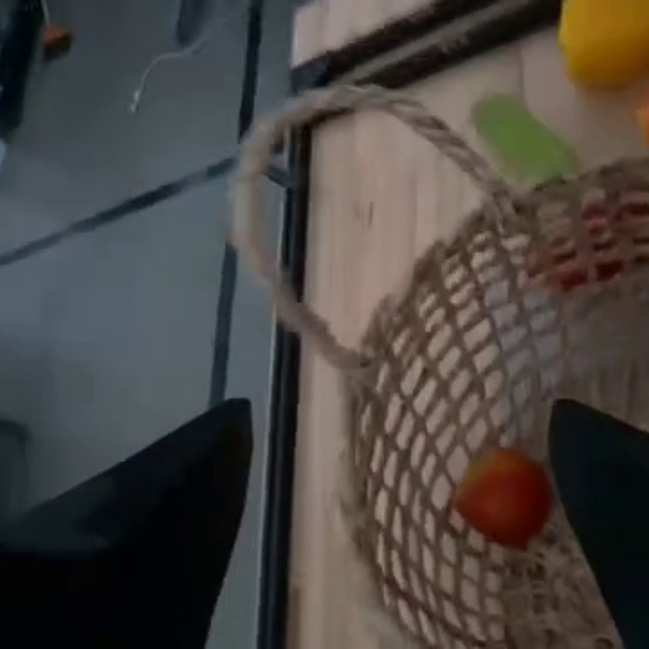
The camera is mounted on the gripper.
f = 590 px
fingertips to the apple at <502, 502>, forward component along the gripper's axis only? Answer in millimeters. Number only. 193
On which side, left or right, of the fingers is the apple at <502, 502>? right
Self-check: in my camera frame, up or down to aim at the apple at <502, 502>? down
